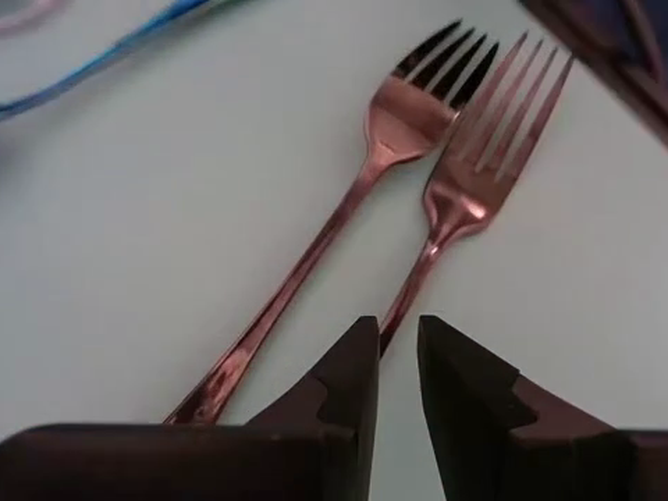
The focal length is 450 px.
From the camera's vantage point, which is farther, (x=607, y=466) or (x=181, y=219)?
(x=181, y=219)

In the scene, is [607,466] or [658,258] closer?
[607,466]

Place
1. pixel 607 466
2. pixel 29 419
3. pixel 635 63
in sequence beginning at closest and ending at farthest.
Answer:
pixel 607 466 → pixel 29 419 → pixel 635 63

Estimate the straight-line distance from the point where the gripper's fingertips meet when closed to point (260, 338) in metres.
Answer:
0.047

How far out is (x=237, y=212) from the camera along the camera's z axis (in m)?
0.151

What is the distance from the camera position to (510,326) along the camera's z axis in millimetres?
140

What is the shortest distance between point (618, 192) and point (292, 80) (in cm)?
12.1

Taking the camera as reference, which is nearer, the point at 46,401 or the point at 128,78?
the point at 46,401

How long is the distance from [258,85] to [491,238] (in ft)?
0.322

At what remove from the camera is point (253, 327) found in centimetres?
13.9

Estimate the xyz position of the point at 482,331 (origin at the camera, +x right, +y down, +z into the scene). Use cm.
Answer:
(4.7, 2.6, 13.9)

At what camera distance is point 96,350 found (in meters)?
0.141

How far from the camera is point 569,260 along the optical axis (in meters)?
0.145

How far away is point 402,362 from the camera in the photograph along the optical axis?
0.452 feet

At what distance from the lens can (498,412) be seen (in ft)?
0.199

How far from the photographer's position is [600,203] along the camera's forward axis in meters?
0.149

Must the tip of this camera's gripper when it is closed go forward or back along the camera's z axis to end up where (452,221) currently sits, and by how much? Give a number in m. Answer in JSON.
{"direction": "forward", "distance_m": 0.036}

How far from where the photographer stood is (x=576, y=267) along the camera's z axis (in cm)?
14.4

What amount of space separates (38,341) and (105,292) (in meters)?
0.024

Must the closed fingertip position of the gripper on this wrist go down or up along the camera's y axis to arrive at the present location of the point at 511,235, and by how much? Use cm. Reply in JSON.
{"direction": "up", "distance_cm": 2.5}

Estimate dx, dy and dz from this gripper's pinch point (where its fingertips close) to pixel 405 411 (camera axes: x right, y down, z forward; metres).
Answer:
(0.007, 0.028, 0.025)

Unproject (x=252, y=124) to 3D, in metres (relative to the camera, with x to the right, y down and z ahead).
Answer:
(-0.028, -0.044, 0.159)

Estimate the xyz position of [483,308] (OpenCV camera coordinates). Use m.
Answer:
(0.048, 0.018, 0.141)

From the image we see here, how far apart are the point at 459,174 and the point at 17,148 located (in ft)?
0.496

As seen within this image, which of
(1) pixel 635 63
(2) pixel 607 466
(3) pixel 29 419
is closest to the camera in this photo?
(2) pixel 607 466
